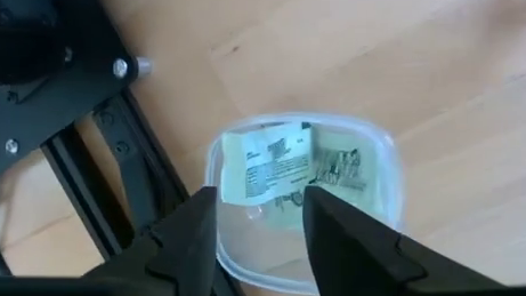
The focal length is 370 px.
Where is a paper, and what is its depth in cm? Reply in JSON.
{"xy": [268, 152], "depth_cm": 18.1}
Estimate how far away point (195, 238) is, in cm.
7.2
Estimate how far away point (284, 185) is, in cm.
18.7
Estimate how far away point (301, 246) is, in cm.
23.3
